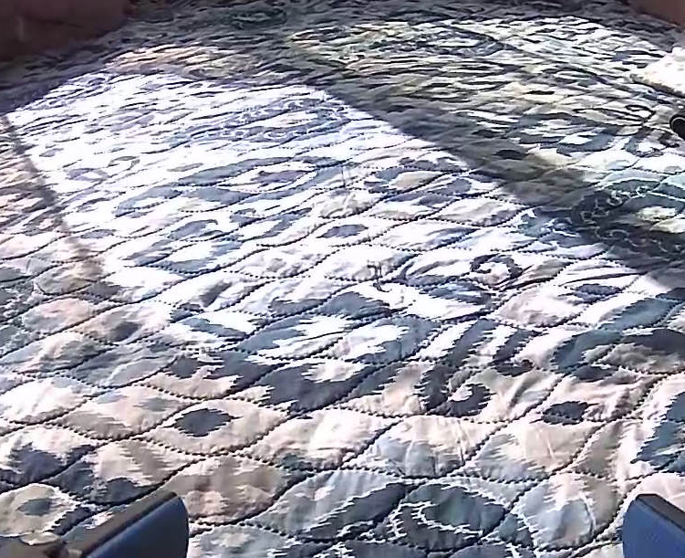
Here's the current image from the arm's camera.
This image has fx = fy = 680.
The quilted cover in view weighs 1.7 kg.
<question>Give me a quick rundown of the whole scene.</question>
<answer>The view is almost filled by a quilted cover with a blue, white and beige design and wavy stitching. Bright sunlight falls across it with darker shadow bands. Two blue gripper tips show at the bottom corners, and a small dark object is partly visible at the right edge.</answer>
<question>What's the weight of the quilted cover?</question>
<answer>The quilted cover weighs 1.7 kg.</answer>
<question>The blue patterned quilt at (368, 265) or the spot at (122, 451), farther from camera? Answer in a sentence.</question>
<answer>Out of the blue patterned quilt at (368, 265) and the spot at (122, 451), the one further from the camera is the blue patterned quilt at (368, 265).</answer>
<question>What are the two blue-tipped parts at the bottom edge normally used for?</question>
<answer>gripping objects</answer>
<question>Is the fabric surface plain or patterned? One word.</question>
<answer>Patterned</answer>
